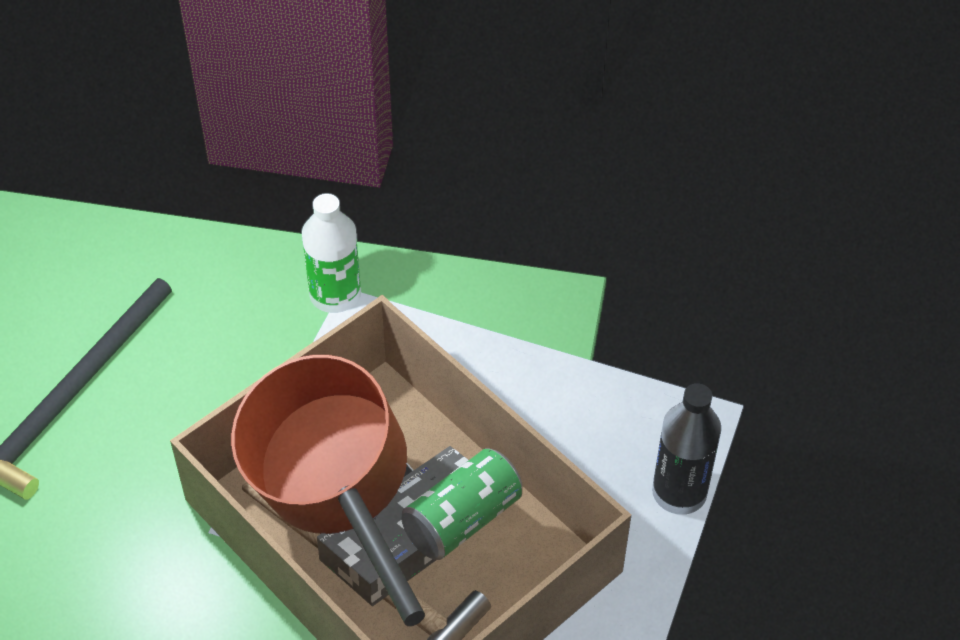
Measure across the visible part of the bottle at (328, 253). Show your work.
Real span ≈ 6.2 cm
Endpoints: (305, 256), (357, 250)
Span in the image = √((357 − 305)² + (256 − 250)²) = 52 px
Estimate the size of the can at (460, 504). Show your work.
Real span ≈ 13.3 cm
Endpoints: (412, 541), (513, 465)
Span in the image = √((513 − 412)² + (541 − 465)²) = 126 px
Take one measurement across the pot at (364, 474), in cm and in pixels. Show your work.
Real span ≈ 14.2 cm
Endpoints: (308, 531), (403, 437)
Span in the image = √((403 − 308)² + (531 − 437)²) = 134 px
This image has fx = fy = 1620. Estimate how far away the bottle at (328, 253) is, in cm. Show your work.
Depth = focal length × real span / span in the image = 1620 × 6.2 / 52 = 193.2 cm
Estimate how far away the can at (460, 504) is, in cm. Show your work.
Depth = focal length × real span / span in the image = 1620 × 13.3 / 126 = 171.0 cm
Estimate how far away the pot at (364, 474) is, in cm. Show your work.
Depth = focal length × real span / span in the image = 1620 × 14.2 / 134 = 171.7 cm
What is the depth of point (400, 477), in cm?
173.3
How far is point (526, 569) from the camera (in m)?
1.775
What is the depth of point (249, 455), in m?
1.737
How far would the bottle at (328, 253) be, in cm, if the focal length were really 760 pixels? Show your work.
Depth = focal length × real span / span in the image = 760 × 6.2 / 52 = 90.6 cm
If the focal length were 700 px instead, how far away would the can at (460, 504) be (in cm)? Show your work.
Depth = focal length × real span / span in the image = 700 × 13.3 / 126 = 73.9 cm
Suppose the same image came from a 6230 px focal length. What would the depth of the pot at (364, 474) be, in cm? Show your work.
Depth = focal length × real span / span in the image = 6230 × 14.2 / 134 = 660.2 cm
